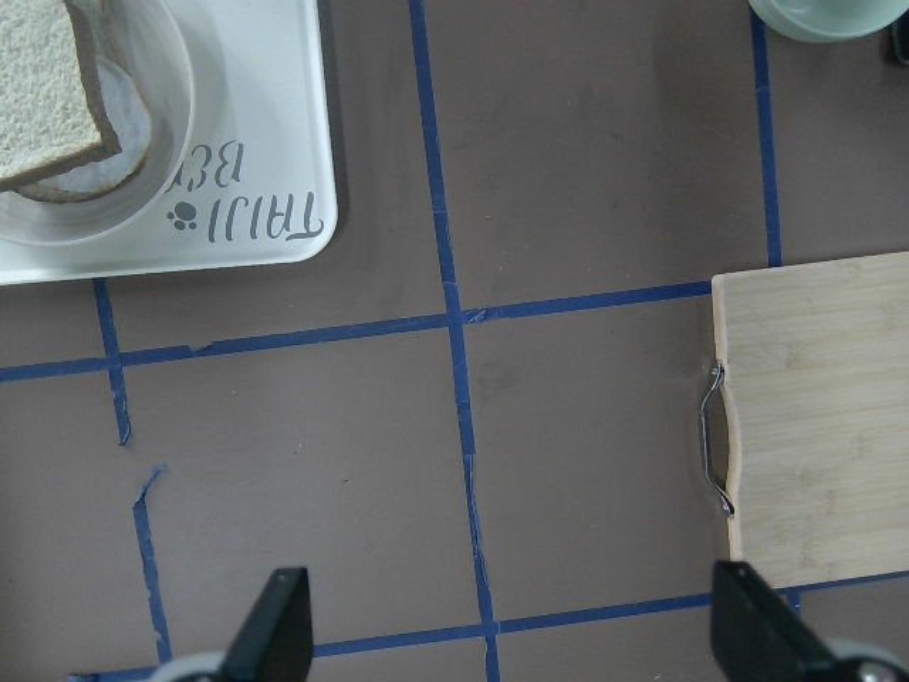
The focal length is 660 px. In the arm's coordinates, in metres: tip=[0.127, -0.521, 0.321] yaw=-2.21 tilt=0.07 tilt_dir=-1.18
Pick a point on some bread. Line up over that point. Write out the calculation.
Bread: at (54, 127)
Going straight down, the gripper lands at: (459, 399)
Error right in the picture ≈ -0.242 m
Error up in the picture ≈ 0.181 m
Picture right, in the arm's axes = (cos(yaw), sin(yaw)) = (cos(-2.21), sin(-2.21)) = (-0.597, -0.803)
Picture up, in the arm's axes = (-sin(yaw), cos(yaw)) = (0.803, -0.597)
Move = error right × picture right + error up × picture up = -0.242 × (-0.597, -0.803) + 0.181 × (0.803, -0.597) = (0.290, 0.086) m
Goal = tip + move = (0.127, -0.521) + (0.290, 0.086) = (0.417, -0.435) m
Distance to move = √(0.290² + 0.086²) = 0.302 m
Lined up before the move (within 0.02 m)? 0.302 ≥ 0.02, so no
